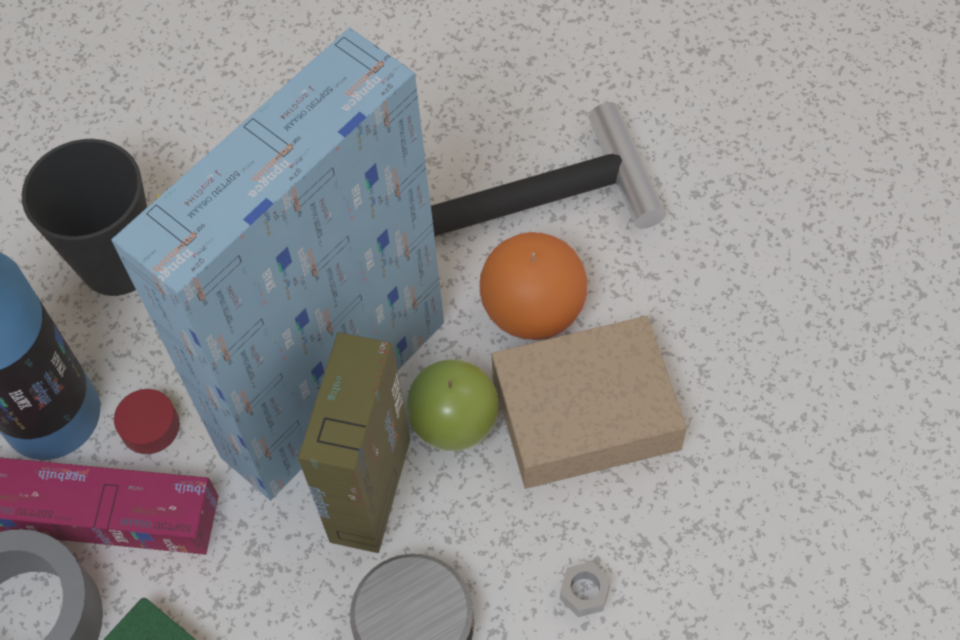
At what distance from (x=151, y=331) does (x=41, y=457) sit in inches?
5.08

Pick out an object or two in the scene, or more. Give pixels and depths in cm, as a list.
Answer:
- nut [588,574]: 103.1 cm

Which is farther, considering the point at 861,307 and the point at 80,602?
the point at 861,307

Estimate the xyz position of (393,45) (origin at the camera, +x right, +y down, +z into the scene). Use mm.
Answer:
(-75, -239, 1270)

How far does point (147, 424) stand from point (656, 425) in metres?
0.377

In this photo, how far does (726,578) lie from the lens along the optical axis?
1038mm

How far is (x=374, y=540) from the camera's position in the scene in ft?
3.376

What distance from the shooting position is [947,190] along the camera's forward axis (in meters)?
1.183

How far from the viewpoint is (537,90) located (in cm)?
124.3

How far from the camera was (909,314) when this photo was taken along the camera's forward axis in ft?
3.712

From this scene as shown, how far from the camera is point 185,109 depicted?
1245mm

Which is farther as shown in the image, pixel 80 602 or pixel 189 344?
pixel 80 602

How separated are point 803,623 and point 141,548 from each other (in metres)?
0.478

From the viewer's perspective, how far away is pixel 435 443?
105.7 cm

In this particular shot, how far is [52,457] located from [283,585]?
20.6 cm

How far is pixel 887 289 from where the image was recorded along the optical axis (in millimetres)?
1142

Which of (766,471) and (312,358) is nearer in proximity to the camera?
(312,358)

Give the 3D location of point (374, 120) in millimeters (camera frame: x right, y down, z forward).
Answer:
(-62, -117, 854)
